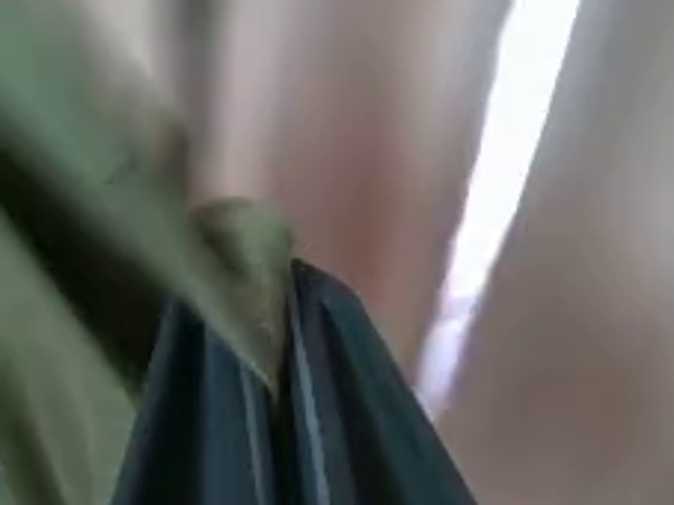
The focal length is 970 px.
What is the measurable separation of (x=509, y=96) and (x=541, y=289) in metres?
0.184

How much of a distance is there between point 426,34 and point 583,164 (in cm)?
14.8

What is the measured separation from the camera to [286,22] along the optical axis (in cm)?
81.7

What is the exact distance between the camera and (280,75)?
0.859 metres

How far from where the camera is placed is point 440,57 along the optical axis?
0.743m

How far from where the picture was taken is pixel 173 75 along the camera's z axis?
0.912 m

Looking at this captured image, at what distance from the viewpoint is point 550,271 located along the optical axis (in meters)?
0.817

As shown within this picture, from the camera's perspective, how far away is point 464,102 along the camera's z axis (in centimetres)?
75.6

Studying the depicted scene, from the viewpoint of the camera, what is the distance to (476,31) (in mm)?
711

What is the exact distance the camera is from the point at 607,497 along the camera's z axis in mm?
957

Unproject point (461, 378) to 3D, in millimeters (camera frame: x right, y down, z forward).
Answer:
(120, 125, 971)

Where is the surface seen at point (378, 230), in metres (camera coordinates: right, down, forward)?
(0.035, -0.019, 0.904)

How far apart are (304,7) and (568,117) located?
0.228 meters

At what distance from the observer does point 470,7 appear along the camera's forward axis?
2.297ft

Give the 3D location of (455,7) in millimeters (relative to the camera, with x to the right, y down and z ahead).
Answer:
(80, -170, 708)

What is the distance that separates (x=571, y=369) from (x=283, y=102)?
0.346 meters

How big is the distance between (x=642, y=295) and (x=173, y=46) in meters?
0.456
